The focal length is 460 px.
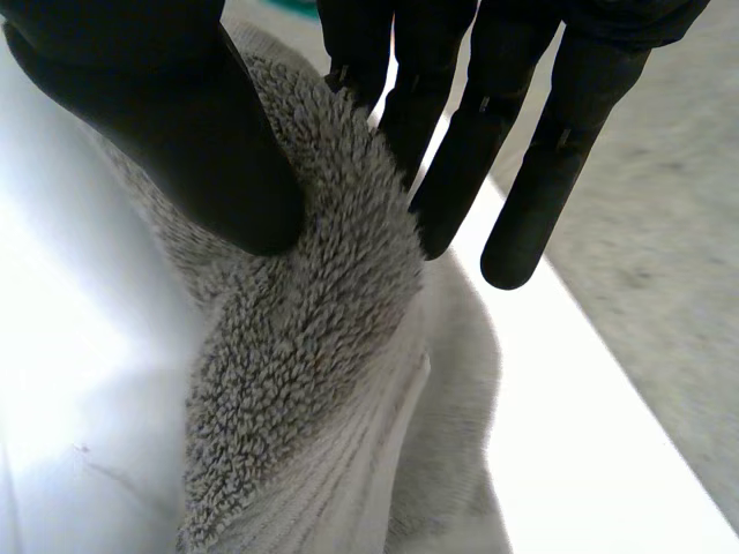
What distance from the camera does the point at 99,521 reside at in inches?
6.30

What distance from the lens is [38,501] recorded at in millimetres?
153

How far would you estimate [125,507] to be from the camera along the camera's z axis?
0.17 meters

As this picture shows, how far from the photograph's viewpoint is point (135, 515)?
0.17m

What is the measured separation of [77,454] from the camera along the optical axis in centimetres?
16.6
